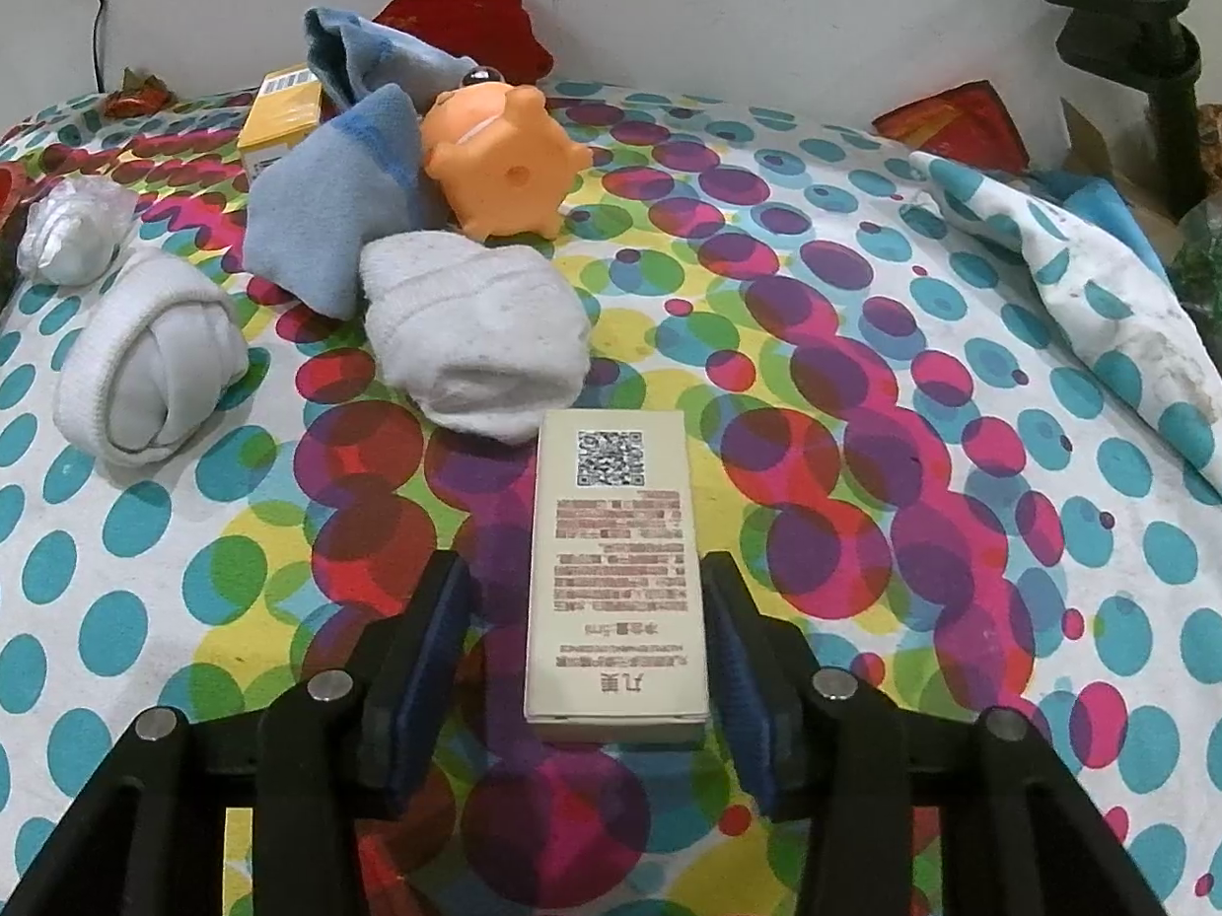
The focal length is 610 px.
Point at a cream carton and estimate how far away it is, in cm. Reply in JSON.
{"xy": [616, 582], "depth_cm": 10.0}
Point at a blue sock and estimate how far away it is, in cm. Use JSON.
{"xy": [346, 191], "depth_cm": 15.3}
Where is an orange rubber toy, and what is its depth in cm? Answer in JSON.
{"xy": [504, 163], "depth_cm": 17.3}
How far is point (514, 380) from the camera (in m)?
0.136
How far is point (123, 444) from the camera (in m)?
0.125
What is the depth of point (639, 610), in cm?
9.7
